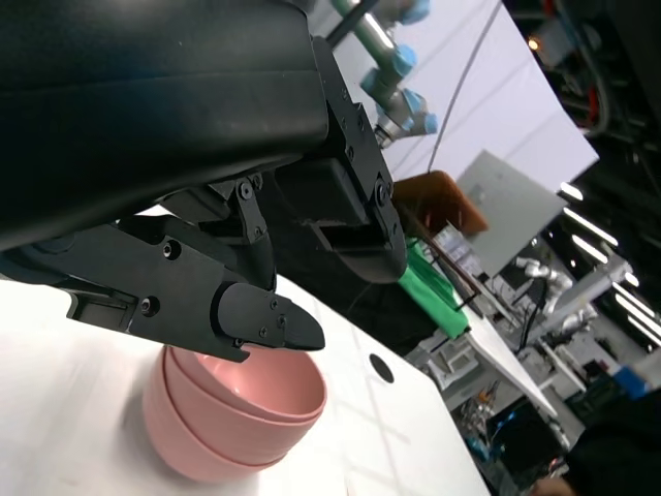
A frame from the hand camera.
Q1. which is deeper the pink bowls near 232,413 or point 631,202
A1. Point 631,202

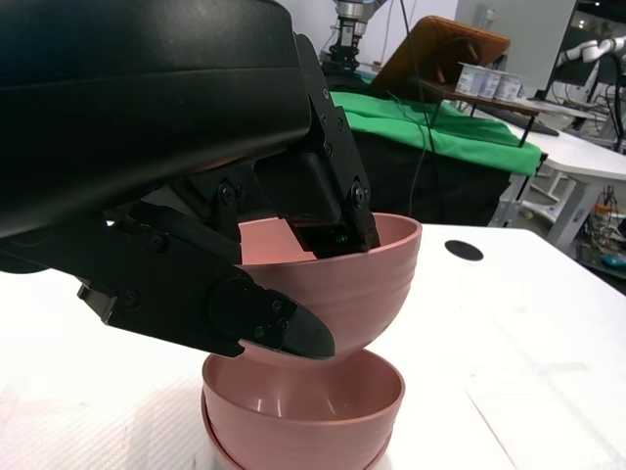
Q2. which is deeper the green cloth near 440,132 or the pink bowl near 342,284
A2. The green cloth

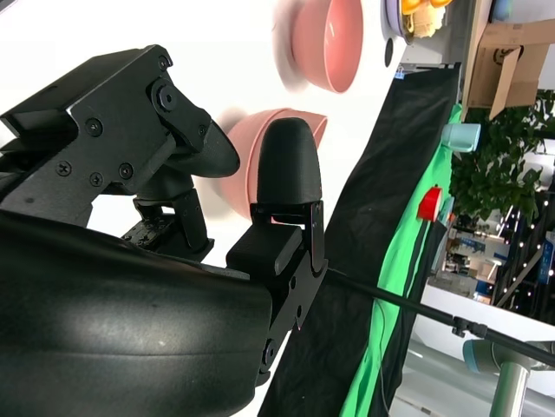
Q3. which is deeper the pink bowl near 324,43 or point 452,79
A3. Point 452,79

